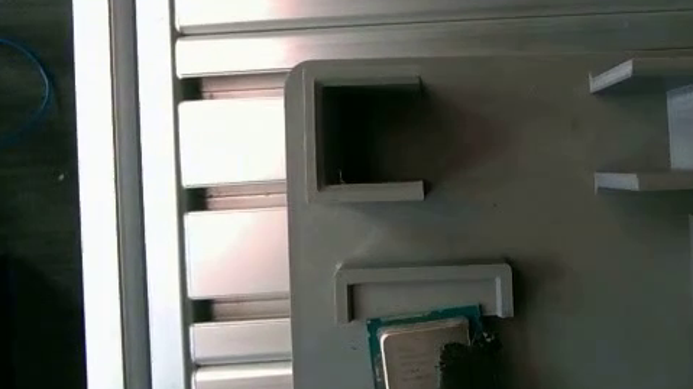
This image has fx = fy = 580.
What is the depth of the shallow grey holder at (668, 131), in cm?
16.7
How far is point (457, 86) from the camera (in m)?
0.202
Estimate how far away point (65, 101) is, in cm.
105.7
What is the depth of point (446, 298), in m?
0.190
